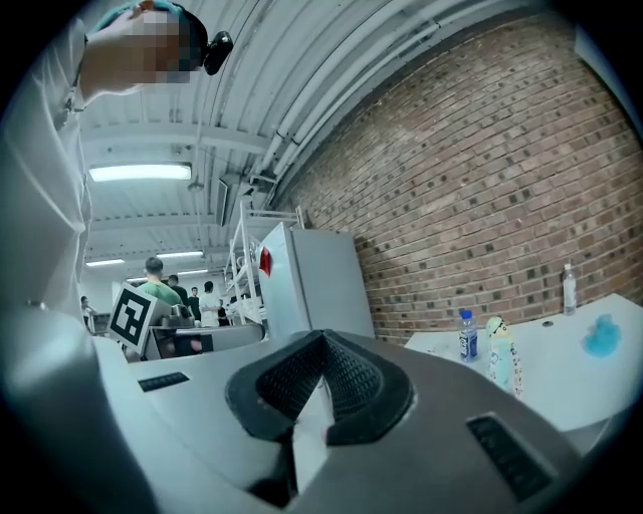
1. Compare the depth of the point at (309, 136) and the point at (448, 166); which is closer to the camera?
A. the point at (309, 136)
B. the point at (448, 166)
B
2. Compare the depth of the point at (345, 193) and the point at (210, 182); which is closer to the camera?
A. the point at (345, 193)
B. the point at (210, 182)
A
3. Compare the depth of the point at (407, 150) and the point at (346, 124); which is closer to the camera?
A. the point at (346, 124)
B. the point at (407, 150)
B
4. What's the z-distance of the point at (392, 308) from the camera?
A. 406.8cm
B. 92.7cm
C. 194.1cm
B
